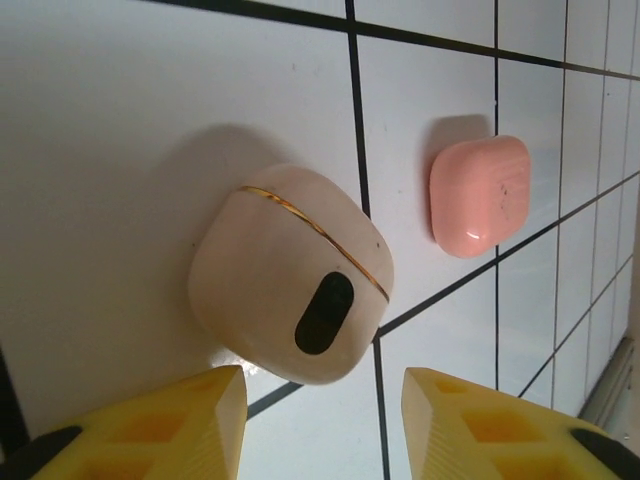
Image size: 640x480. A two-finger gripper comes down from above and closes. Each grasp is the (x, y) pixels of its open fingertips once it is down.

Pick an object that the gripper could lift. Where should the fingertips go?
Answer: [[245, 409], [317, 138]]

